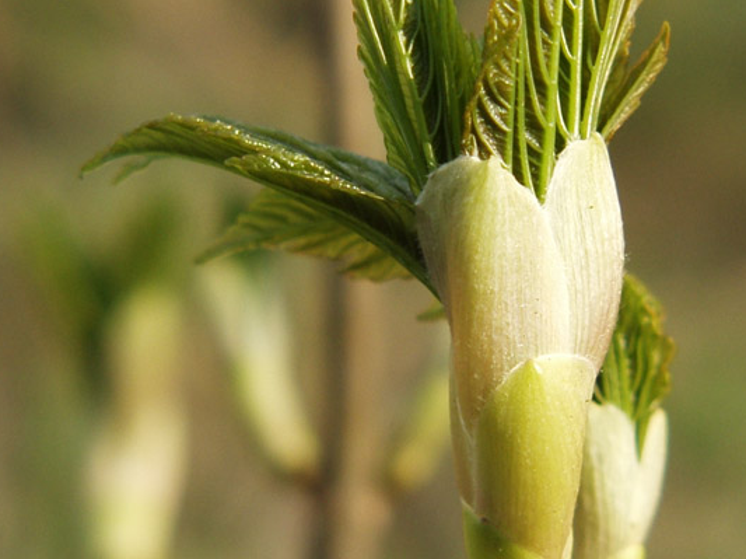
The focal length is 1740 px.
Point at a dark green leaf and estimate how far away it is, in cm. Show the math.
Pixel: (291, 174)
Opposite edges: (140, 126), (412, 219)
Apparent size = sqrt((412 - 140)^2 + (219 - 126)^2) = 287 px
True size: about 2.1 cm
Distance from the camera = focal length * true size / apparent size = 1740 * 2.1 / 287 = 12.7 cm
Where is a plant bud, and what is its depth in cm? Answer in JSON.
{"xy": [522, 353], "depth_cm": 12.3}
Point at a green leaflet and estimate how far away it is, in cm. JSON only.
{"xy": [564, 7], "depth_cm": 12.8}
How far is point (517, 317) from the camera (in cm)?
12.3
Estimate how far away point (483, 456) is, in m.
0.12
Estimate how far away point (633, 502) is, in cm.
14.1
